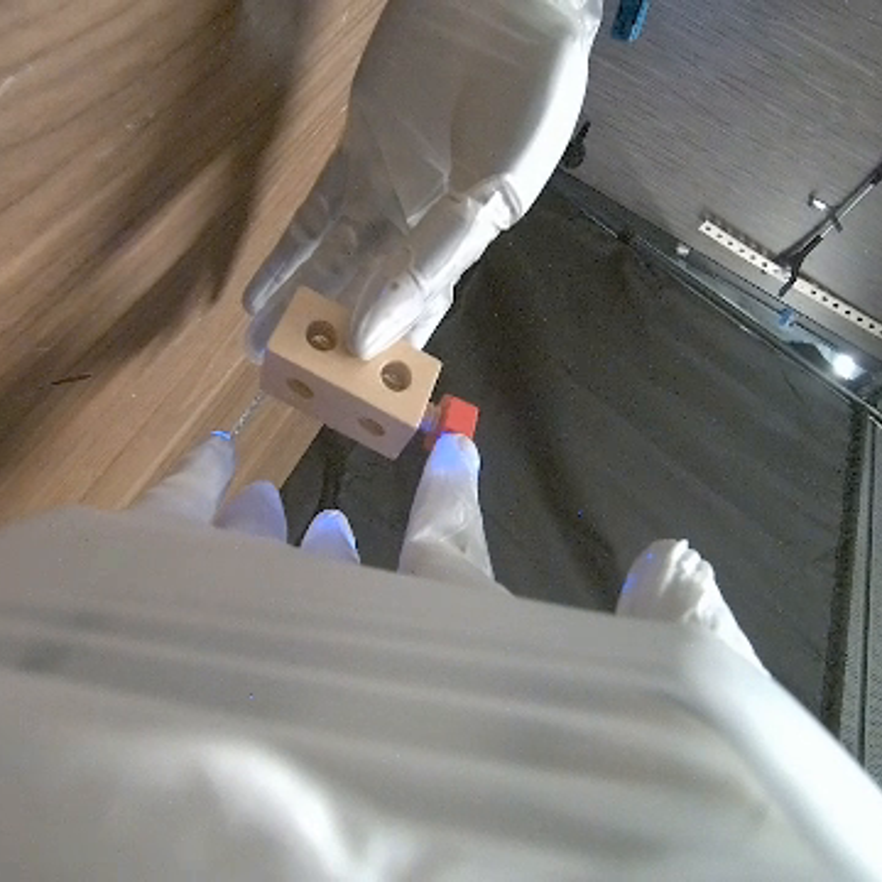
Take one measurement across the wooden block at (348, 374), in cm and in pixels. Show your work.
Real size ≈ 6.2 cm
Edges: (272, 333), (423, 414)
Size in the image = √((423 − 272)² + (414 − 333)²) = 171 px
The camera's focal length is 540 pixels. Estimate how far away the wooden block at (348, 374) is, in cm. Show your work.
Depth = focal length × real size / size in the image = 540 × 6.2 / 171 = 19.6 cm
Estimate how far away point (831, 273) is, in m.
1.901
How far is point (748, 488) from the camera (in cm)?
89.3
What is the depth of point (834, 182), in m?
1.721
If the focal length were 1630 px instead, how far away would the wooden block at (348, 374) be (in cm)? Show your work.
Depth = focal length × real size / size in the image = 1630 × 6.2 / 171 = 59.1 cm
